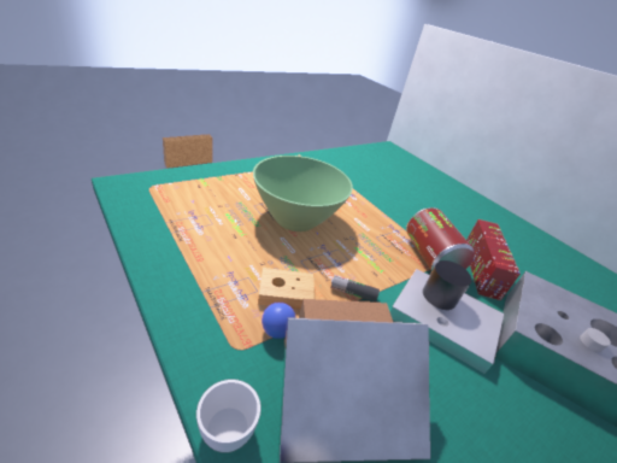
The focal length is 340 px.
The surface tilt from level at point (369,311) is 0 degrees.
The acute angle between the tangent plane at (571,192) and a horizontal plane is 90 degrees.
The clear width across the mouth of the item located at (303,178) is 6.6 in.
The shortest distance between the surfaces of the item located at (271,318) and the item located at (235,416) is 3.1 in.
